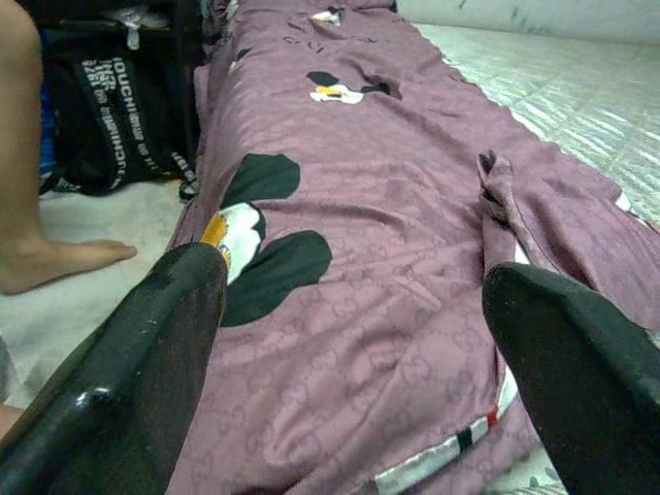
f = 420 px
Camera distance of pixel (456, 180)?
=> Looks like 43.8 cm.
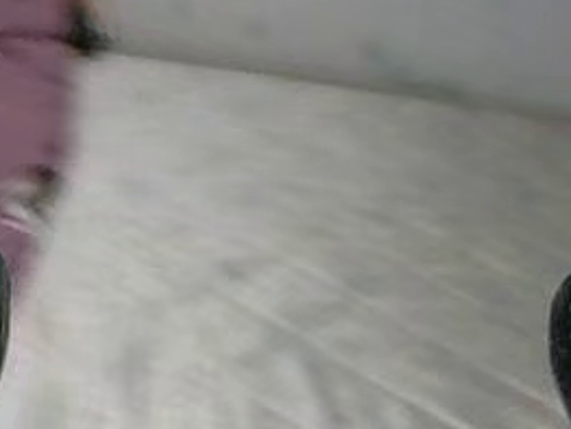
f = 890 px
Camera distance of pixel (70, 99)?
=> Looks like 104.7 cm.
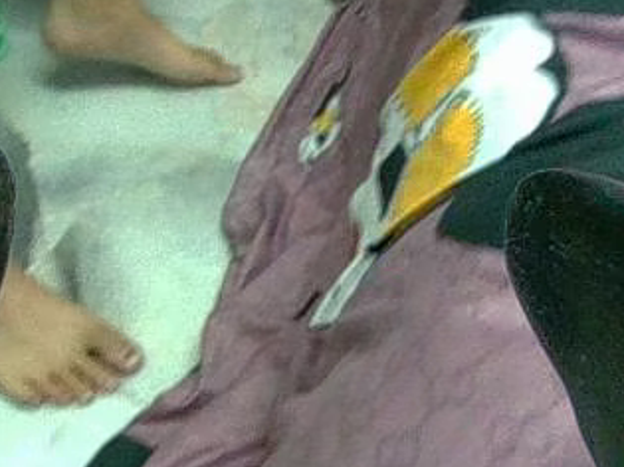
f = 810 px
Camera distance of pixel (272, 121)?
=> Looks like 91.1 cm.
